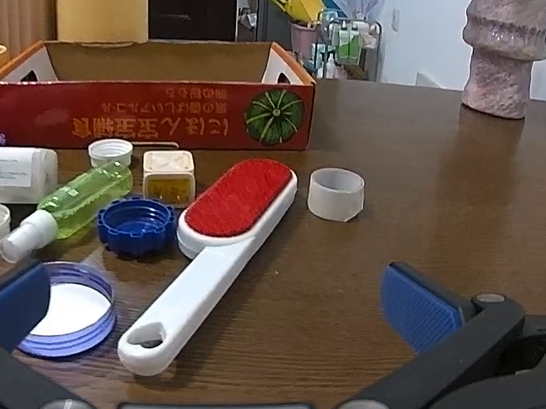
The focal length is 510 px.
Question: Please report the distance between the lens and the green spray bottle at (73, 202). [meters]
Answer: 0.352 m

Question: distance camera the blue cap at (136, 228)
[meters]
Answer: 0.358 m

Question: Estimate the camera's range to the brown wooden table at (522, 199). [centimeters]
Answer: 43.1 cm

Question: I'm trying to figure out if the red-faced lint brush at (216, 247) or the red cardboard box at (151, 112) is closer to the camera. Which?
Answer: the red-faced lint brush

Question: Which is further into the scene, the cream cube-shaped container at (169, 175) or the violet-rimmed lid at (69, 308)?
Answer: the cream cube-shaped container

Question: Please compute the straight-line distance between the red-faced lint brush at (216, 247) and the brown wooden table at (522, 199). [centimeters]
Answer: 32.1 cm

